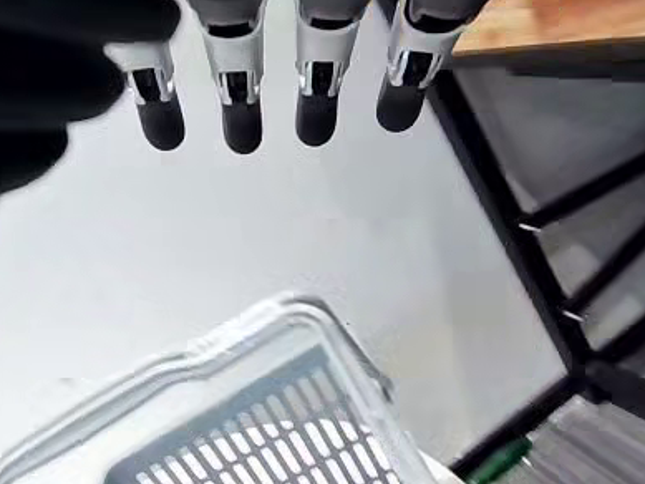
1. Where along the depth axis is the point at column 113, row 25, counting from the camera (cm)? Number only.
6.0
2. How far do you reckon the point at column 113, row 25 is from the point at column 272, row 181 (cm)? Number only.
66.5
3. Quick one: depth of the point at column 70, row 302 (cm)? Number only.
66.1
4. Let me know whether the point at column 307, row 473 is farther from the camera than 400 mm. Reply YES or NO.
YES.
